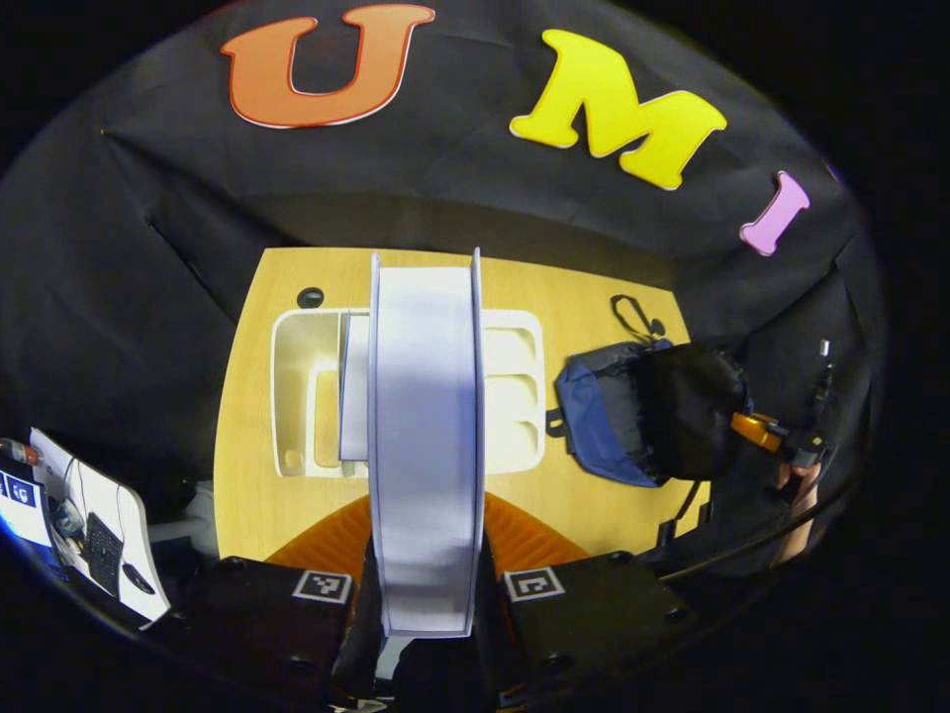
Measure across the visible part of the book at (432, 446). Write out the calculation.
True size ≈ 3.9 cm
Endpoints: (367, 448), (482, 446)
Size in pixels = √((482 - 367)² + (448 - 446)²) = 115 px
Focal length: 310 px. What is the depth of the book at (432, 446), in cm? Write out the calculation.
Depth = focal length · true size / size in pixels = 310 · 3.9 / 115 = 10.5 cm
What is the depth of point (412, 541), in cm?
9.5
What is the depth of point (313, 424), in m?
0.42
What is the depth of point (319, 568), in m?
0.07
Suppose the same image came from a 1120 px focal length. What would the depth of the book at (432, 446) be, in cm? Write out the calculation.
Depth = focal length · true size / size in pixels = 1120 · 3.9 / 115 = 38.0 cm
